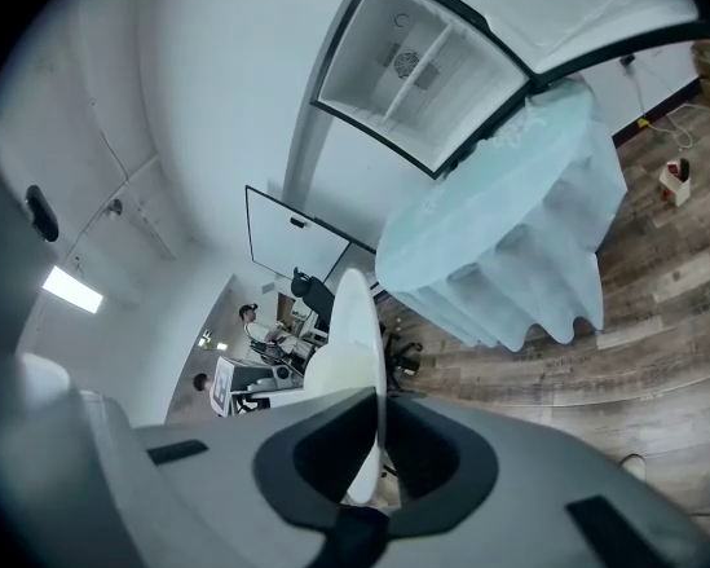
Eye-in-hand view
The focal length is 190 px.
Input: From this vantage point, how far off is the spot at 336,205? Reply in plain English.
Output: I'd say 1.57 m.
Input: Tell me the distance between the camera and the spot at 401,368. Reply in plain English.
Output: I'd estimate 1.32 m.
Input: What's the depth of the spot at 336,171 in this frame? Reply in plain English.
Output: I'd estimate 1.30 m.
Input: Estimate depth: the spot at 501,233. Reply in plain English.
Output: 0.25 m.
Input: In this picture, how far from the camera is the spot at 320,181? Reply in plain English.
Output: I'd estimate 1.41 m.
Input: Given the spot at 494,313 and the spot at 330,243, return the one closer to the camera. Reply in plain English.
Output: Looks like the spot at 494,313.
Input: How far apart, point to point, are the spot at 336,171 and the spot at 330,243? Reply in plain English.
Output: Looks like 0.55 m.
